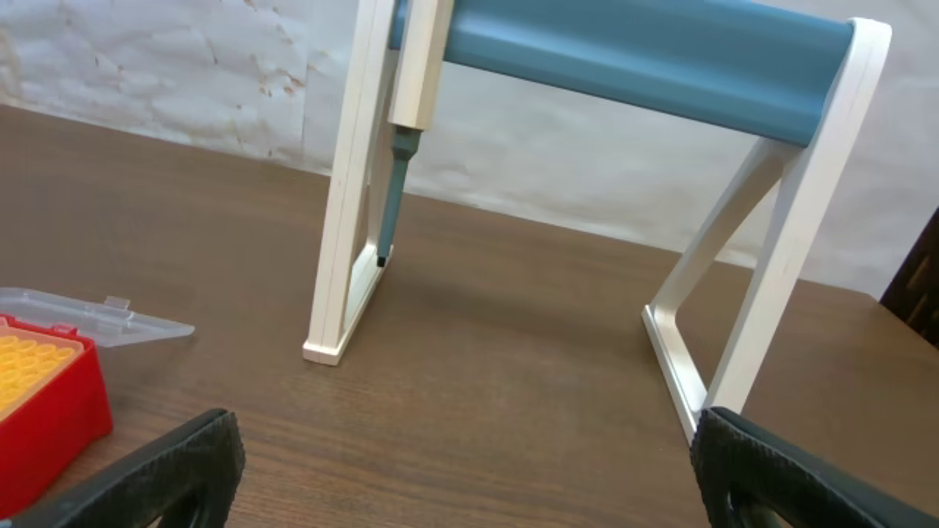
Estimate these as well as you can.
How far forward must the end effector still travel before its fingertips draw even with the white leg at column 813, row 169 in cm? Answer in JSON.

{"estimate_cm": 21.5}

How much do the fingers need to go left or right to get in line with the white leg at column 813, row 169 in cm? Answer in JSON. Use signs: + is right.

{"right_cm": 20.8}

